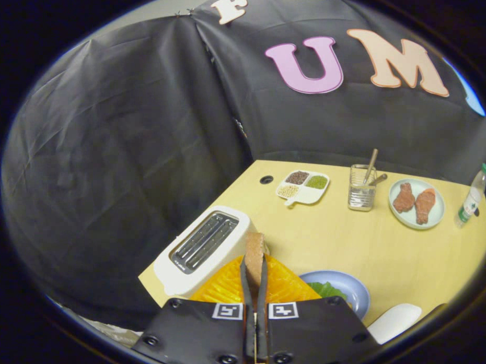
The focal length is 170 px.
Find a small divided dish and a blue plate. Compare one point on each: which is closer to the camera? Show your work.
Small divided dish: at (297, 192), depth ~ 52.4 cm
Blue plate: at (343, 281), depth ~ 26.2 cm
Compare the depths: 26.2 < 52.4
Closer: blue plate
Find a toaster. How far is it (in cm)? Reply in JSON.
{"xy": [208, 245], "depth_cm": 27.4}
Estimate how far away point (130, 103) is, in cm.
42.1
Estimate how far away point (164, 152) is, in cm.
58.6
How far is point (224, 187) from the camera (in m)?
0.84
